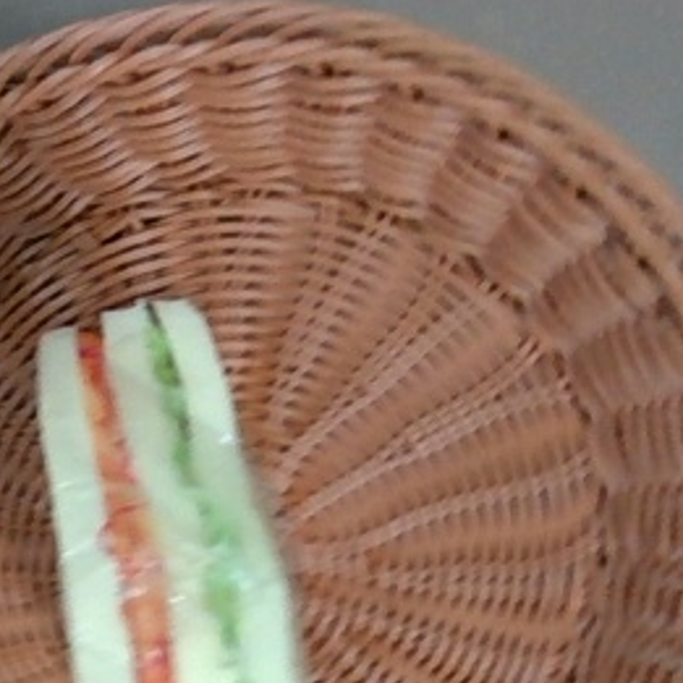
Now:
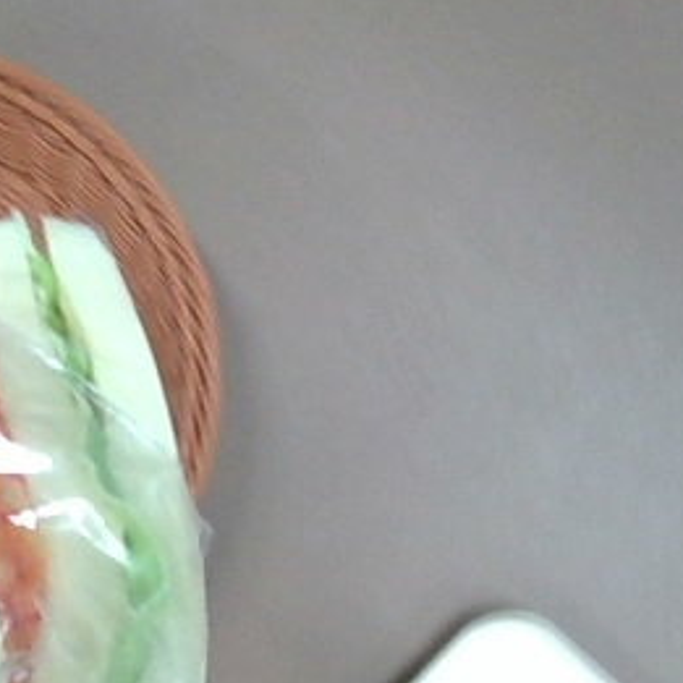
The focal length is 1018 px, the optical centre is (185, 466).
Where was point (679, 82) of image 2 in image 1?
out of view
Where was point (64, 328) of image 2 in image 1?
moved
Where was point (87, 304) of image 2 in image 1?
moved
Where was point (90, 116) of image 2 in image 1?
out of view
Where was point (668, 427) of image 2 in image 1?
out of view
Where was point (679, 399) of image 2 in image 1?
out of view
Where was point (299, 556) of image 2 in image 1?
out of view
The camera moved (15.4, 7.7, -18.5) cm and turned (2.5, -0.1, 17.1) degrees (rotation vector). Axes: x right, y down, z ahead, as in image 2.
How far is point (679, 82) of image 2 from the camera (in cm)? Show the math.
In image 1: out of view, so can't triangulate
Depth by eye ≈ 46.7 cm
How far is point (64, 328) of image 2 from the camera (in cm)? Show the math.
In image 1: it moved, so can't triangulate
Depth by eye ≈ 14.7 cm
